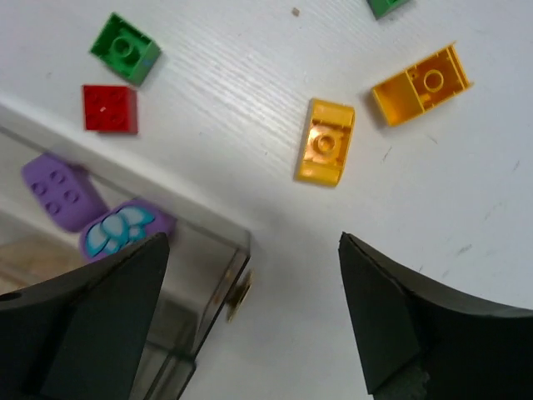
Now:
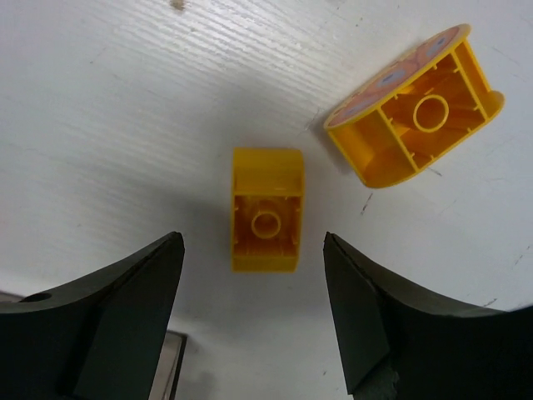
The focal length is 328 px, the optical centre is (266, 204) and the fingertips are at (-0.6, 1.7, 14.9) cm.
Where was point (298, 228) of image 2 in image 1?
[345, 150]
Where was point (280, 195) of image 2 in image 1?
[339, 124]
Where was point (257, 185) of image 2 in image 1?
[326, 116]
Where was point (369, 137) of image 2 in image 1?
[397, 93]
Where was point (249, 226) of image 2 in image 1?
[316, 143]
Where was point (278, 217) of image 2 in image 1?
[334, 139]
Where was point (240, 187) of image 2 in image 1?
[316, 115]
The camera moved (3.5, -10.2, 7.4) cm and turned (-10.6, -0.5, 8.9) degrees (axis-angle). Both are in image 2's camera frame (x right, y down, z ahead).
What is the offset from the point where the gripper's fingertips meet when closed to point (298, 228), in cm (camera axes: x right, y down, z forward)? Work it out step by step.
Same point in image 1: (345, 150)
Lens distortion: small
Without the rotation = (345, 150) rotated by (10.6, 0.5, -8.9) degrees = (338, 72)
Disparity in y = 72 - 228 = -156 px
Pixels from centre = 72 - 204 = -132 px
Depth = (focal length * move down - pixels from centre * move ahead) / disparity = (328 * (-10.2) - (-132) * 7.4) / (-156) = (-3345.6 - (-976.8)) / (-156) = -2368.8 / (-156) = 15.2 cm
Right of the camera = (x - centre x) * depth / focal length = (298 - 266) * 15.2 / 328 = 1.5 cm
Down from the camera = (y - centre y) * depth / focal length = (228 - 204) * 15.2 / 328 = 1.1 cm
Offset = (right, down, depth) - fingertips = (1.5, 1.1, 15.2) - (-0.6, 1.7, 14.9) = (2.1, -0.6, 0.3) cm
Between the fingers? maybe
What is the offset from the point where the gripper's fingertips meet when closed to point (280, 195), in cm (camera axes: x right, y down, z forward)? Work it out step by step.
Same point in image 1: (339, 124)
Lens distortion: small
Without the rotation = (339, 124) rotated by (10.6, 0.5, -8.9) degrees = (328, 44)
Disparity in y = 44 - 195 = -151 px
Pixels from centre = 44 - 204 = -160 px
Depth = (focal length * move down - pixels from centre * move ahead) / disparity = (328 * (-10.2) - (-160) * 7.4) / (-151) = (-3345.6 - (-1184)) / (-151) = -2161.6 / (-151) = 14.3 cm
Right of the camera = (x - centre x) * depth / focal length = (280 - 266) * 14.3 / 328 = 0.6 cm
Down from the camera = (y - centre y) * depth / focal length = (195 - 204) * 14.3 / 328 = -0.4 cm
Offset = (right, down, depth) - fingertips = (0.6, -0.4, 14.3) - (-0.6, 1.7, 14.9) = (1.2, -2.1, -0.6) cm
Between the fingers? maybe
